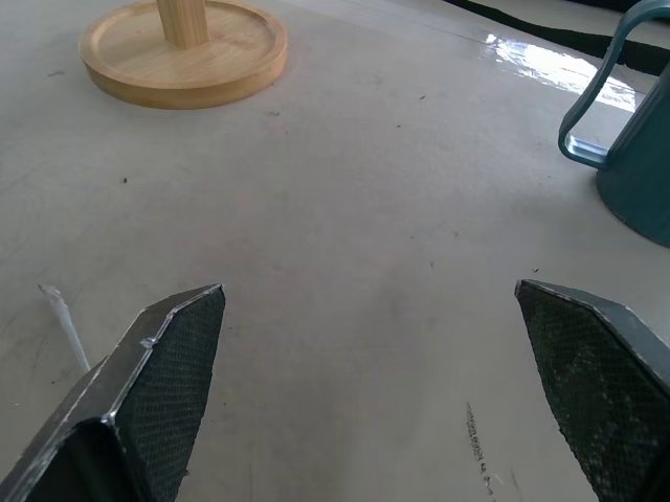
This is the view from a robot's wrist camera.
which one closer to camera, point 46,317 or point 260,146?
point 46,317
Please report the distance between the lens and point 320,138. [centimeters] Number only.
21.3
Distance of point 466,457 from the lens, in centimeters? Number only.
11.6
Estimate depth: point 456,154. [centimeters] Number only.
21.0
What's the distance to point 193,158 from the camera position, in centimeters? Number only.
19.9
